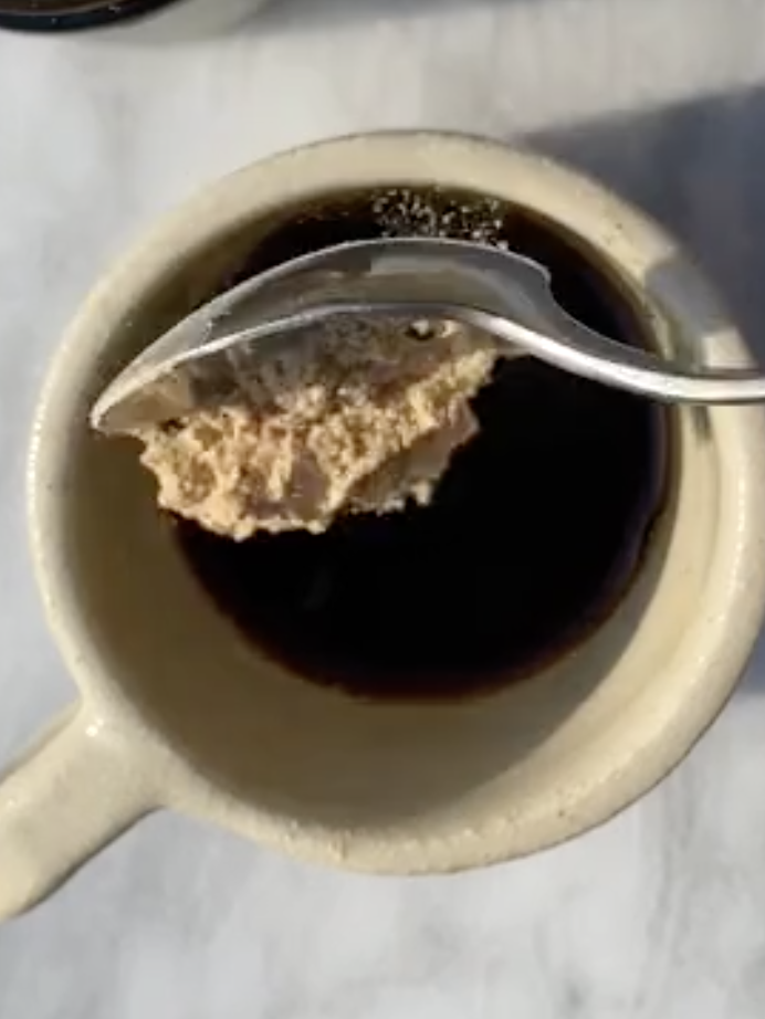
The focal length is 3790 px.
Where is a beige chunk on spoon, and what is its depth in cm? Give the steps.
Location: (325, 431)
Edge pixels: (159, 494), (494, 361)
Size in the image = sqrt((494 - 159)^2 + (494 - 361)^2) = 360 px
Physical size ≈ 4.2 cm
Depth = focal length * physical size / size in the image = 3790 * 4.2 / 360 = 44.2 cm
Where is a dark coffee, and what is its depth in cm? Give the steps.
Location: (482, 517)
Edge pixels: (358, 694), (593, 261)
Size in the image = sqrt((593 - 358)^2 + (694 - 261)^2) = 493 px
Physical size ≈ 6.1 cm
Depth = focal length * physical size / size in the image = 3790 * 6.1 / 493 = 46.9 cm
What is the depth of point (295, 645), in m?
0.472
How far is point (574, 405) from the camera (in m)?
0.464
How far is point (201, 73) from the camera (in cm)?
47.4
